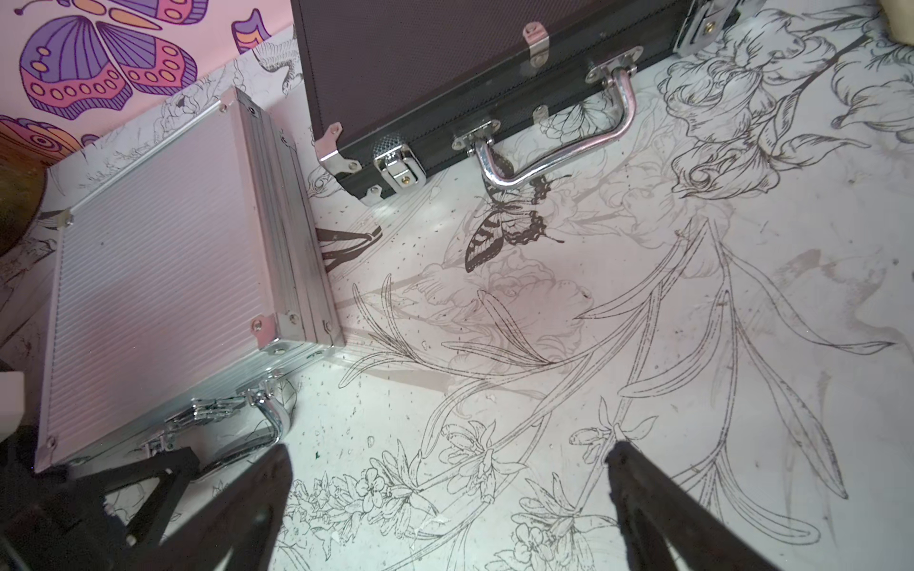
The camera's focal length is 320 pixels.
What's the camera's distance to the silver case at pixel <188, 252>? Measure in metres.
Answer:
I'd estimate 0.242 m.
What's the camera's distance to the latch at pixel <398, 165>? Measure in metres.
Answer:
I'd estimate 0.221 m.
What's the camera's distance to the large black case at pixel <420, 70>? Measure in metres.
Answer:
I'd estimate 0.207 m.
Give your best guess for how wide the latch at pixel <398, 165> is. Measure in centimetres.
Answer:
Around 2.6 cm, I'd say.
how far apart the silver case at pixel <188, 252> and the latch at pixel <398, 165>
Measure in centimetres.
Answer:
17.2 cm or so.
